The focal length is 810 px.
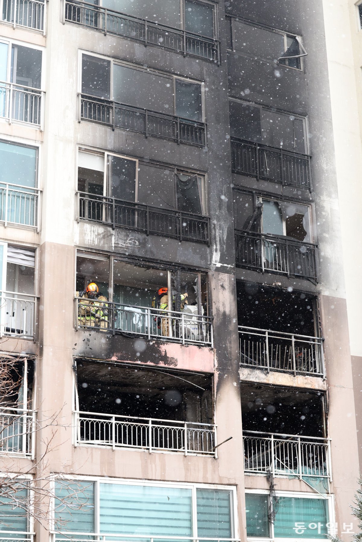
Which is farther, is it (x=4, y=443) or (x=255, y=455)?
(x=255, y=455)

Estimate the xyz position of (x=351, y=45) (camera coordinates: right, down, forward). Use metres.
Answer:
(6.50, -8.61, 30.77)

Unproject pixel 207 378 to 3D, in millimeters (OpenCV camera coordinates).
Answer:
(753, 3043, 22828)

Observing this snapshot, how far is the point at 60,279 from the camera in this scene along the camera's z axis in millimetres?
21328

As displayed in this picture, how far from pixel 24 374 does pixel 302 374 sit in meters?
8.82

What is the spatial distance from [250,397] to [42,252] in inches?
328

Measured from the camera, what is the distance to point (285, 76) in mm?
28906

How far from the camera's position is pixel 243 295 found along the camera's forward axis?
26.7 m

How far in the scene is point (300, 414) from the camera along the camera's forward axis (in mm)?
26391

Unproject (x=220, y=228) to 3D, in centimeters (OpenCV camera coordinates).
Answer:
(118, -128, 2434)

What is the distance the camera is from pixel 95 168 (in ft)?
76.6

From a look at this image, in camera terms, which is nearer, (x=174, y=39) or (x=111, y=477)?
(x=111, y=477)

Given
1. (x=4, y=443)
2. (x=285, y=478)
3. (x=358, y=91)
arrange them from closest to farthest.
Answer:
(x=4, y=443) → (x=285, y=478) → (x=358, y=91)

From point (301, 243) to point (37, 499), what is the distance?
41.1ft

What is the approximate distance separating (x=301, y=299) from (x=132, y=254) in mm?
6552

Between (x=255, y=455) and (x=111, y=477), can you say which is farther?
(x=255, y=455)

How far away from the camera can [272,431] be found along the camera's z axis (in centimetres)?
2736

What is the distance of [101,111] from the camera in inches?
940

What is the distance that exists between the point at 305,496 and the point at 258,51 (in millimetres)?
15486

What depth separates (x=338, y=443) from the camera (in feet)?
80.0

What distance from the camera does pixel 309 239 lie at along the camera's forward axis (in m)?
27.1

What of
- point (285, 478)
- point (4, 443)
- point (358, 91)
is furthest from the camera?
point (358, 91)

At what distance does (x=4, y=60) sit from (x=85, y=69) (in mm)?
2361
